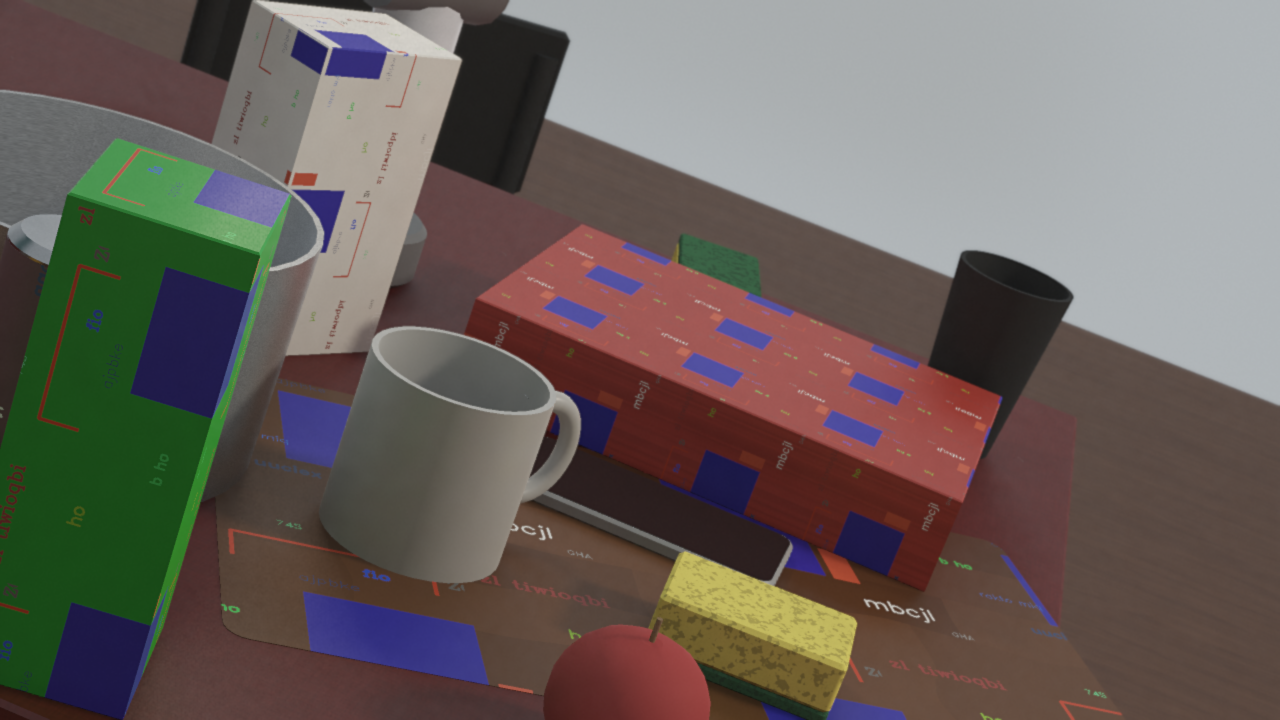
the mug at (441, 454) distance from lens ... 38.4 inches.
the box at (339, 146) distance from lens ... 44.8 inches.
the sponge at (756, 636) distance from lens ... 38.9 inches.
